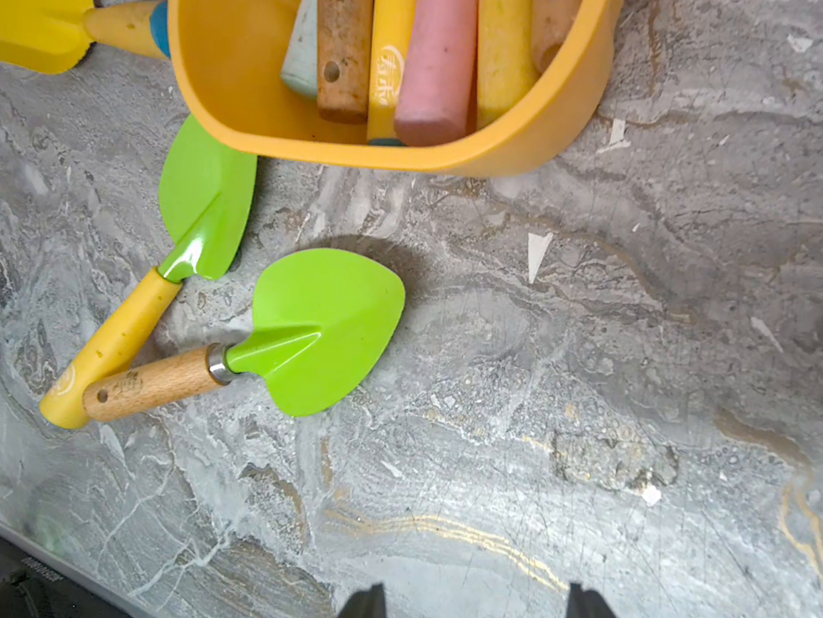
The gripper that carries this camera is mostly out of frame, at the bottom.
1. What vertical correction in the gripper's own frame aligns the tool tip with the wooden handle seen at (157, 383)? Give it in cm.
down by 4.8 centimetres
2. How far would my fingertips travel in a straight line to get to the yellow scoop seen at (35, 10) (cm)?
42.8 centimetres
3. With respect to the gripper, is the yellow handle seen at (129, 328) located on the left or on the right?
left
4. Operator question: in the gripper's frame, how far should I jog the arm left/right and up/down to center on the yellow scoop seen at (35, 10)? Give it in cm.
left by 28.2 centimetres and up by 11.8 centimetres
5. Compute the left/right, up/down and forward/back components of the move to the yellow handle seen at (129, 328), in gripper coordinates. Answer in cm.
left by 19.5 centimetres, down by 3.3 centimetres and forward by 18.3 centimetres
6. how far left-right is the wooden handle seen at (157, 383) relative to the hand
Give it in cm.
left by 16.7 centimetres
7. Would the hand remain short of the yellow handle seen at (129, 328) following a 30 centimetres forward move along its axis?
no
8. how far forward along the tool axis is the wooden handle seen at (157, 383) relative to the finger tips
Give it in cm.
15.4 centimetres
